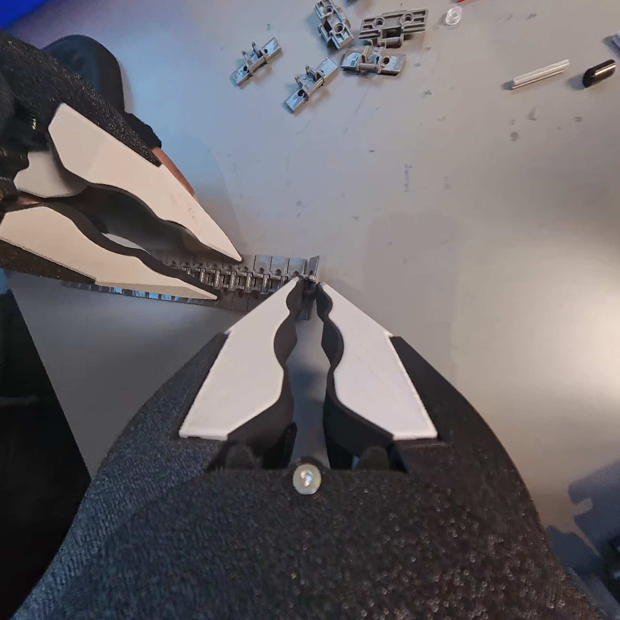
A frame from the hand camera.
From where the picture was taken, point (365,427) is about 2.6 inches away.
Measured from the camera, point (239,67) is 7.4 inches away.
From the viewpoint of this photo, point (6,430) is 7.4 inches away.
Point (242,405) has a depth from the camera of 2.8 inches.
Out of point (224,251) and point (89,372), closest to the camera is point (224,251).
